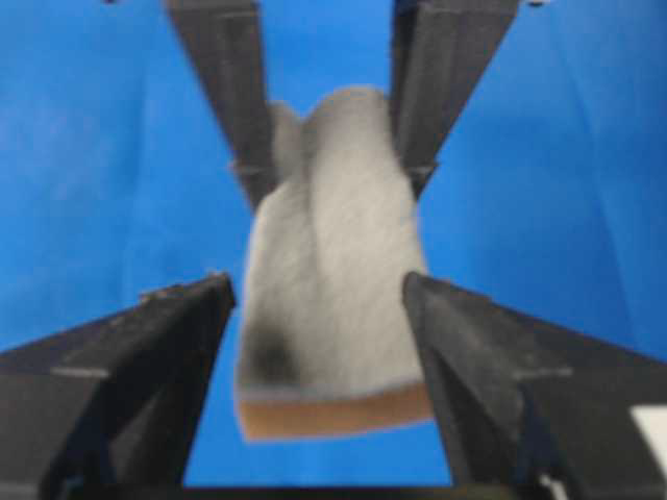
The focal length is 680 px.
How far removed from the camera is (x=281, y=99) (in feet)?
1.50

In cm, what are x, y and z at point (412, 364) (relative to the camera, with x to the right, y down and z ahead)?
(2.1, 2.6, 17.0)

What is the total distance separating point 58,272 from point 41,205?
50 mm

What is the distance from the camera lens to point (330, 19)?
499 millimetres

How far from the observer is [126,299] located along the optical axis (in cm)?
37.5

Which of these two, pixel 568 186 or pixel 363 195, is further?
pixel 568 186

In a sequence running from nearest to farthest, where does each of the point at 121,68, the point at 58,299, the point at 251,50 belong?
the point at 251,50 → the point at 58,299 → the point at 121,68

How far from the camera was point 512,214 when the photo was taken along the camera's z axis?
0.41 metres

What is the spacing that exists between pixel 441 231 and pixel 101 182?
20.9cm

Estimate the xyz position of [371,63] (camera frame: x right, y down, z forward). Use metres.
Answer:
(0.030, -0.139, 0.477)

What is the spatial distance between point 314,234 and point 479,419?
0.274 ft

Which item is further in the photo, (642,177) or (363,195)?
(642,177)

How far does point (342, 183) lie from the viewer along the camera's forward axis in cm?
20.5

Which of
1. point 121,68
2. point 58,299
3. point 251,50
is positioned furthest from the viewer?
point 121,68

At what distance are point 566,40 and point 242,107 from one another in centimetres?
38.3

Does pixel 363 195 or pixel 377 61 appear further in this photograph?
pixel 377 61

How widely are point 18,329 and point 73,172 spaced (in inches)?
4.25

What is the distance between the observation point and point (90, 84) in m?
0.46

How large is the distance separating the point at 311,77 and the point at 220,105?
293mm

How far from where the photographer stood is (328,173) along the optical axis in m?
0.21

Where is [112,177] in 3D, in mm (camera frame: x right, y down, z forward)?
(-134, -51, 419)

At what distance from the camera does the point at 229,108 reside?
0.616 ft

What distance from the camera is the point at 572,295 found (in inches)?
15.09
